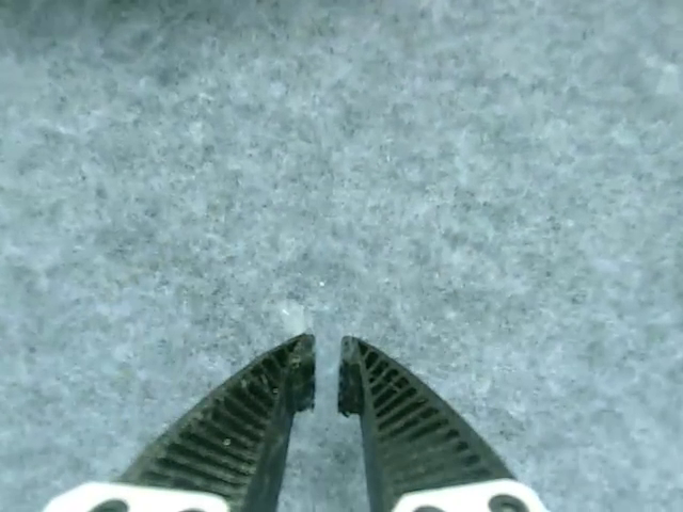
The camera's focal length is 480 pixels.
distance from camera to the spot at (618, 48) (cm) = 14.8
3D dist the spot at (320, 259) to the spot at (556, 463) (cm) = 8.5
true distance the spot at (93, 54) to the spot at (618, 48) (cm) = 16.6
viewer distance to the spot at (93, 54) (cm) = 15.6
the spot at (190, 188) or the spot at (237, 402) farther away = spot at (190, 188)
